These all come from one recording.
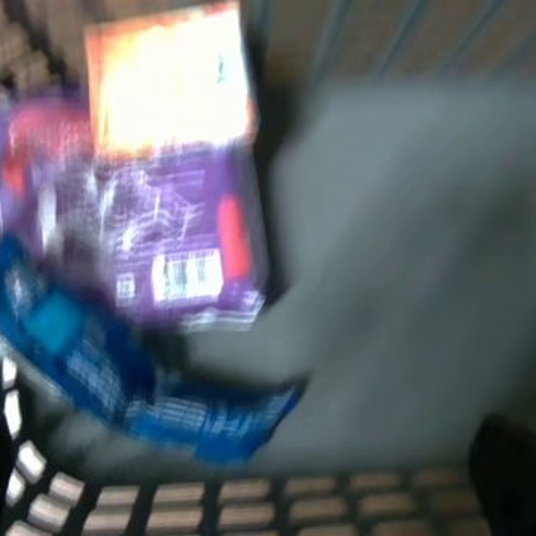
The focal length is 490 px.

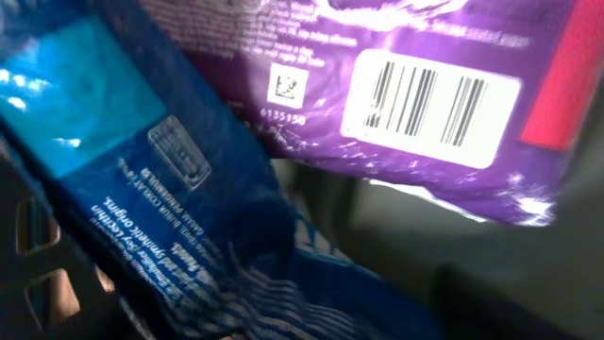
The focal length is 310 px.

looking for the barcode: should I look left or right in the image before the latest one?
left
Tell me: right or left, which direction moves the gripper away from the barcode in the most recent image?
left
